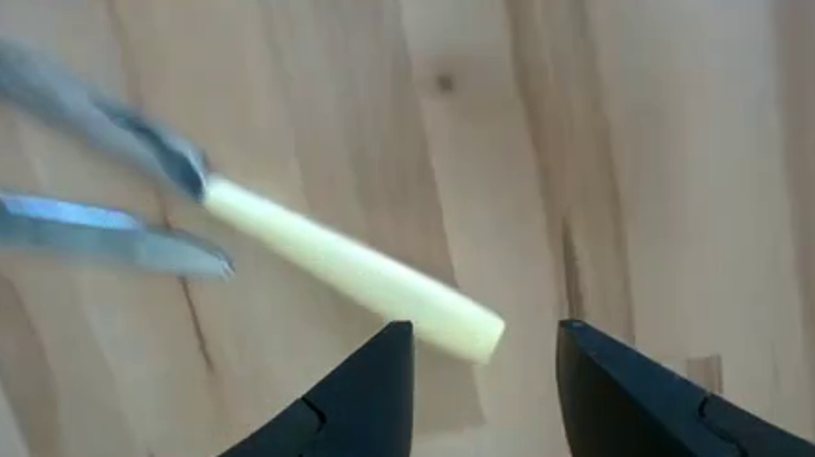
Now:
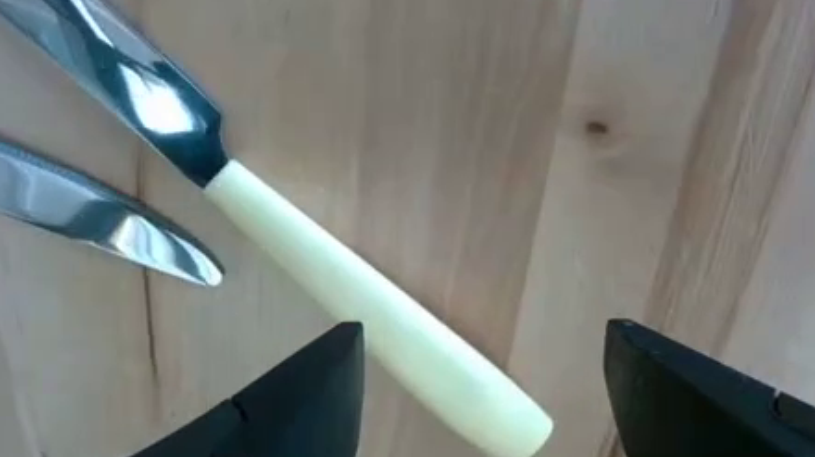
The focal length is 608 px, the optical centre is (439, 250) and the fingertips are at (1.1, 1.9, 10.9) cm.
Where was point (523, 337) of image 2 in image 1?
[457, 258]
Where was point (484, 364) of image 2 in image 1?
[449, 295]
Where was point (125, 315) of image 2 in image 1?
[178, 319]
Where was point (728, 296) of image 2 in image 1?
[603, 178]
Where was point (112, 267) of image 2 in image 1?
[162, 282]
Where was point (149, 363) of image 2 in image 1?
[202, 355]
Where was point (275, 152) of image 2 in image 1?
[242, 164]
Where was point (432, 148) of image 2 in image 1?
[340, 133]
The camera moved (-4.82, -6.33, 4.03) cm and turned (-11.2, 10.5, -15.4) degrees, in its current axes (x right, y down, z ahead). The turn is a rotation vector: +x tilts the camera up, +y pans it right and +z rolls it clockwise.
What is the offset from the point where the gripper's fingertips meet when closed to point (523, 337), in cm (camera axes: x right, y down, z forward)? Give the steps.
Same point in image 1: (457, 258)
Lens distortion: small
Corrected for the turn = (457, 258) rotated by (11.2, -10.5, 15.4) degrees = (359, 128)
Disparity in y = 128 - 337 = -209 px
Pixels from centre = 128 - 250 = -122 px
Depth = (focal length · move down - pixels from centre · move ahead) / disparity = (608 · (-6.33) - (-122) · 4.03) / (-209) = (-3848.64 - (-491.66)) / (-209) = -3356.98 / (-209) = 16.1 cm
Right of the camera = (x - centre x) · depth / focal length = (523 - 439) · 16.1 / 608 = 2.2 cm
Down from the camera = (y - centre y) · depth / focal length = (337 - 250) · 16.1 / 608 = 2.3 cm
From the fingertips = (right, down, depth) - fingertips = (2.2, 2.3, 16.1) - (1.1, 1.9, 10.9) = (1.1, 0.4, 5.2) cm
Would the fingertips close on that exact spot? no
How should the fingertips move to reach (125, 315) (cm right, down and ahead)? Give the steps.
Same point in image 1: (178, 319)
Lens distortion: small
Corrected for the turn = (178, 319) rotated by (11.2, -10.5, 15.4) degrees = (37, 105)
Disparity in y = 105 - 315 = -210 px
Pixels from centre = 105 - 250 = -145 px
Depth = (focal length · move down - pixels from centre · move ahead) / disparity = (608 · (-6.33) - (-145) · 4.03) / (-210) = (-3848.64 - (-584.35)) / (-210) = -3264.29 / (-210) = 15.5 cm
Right of the camera = (x - centre x) · depth / focal length = (125 - 439) · 15.5 / 608 = -8.0 cm
Down from the camera = (y - centre y) · depth / focal length = (315 - 250) · 15.5 / 608 = 1.7 cm
From the fingertips = (right, down, depth) - fingertips = (-8.0, 1.7, 15.5) - (1.1, 1.9, 10.9) = (-9.1, -0.2, 4.6) cm
Would the fingertips close on that exact spot? no
